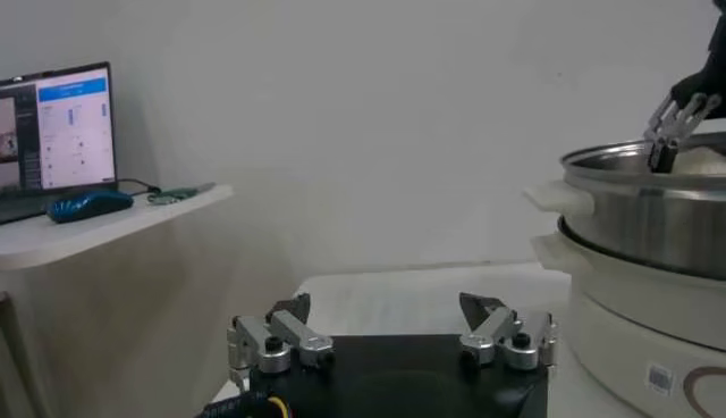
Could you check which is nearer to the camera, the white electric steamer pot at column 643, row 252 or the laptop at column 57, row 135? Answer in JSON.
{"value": "white electric steamer pot"}
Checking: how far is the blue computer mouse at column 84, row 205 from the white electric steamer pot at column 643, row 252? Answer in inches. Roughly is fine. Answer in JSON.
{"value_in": 24}
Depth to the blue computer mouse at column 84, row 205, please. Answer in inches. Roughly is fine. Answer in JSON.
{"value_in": 18}
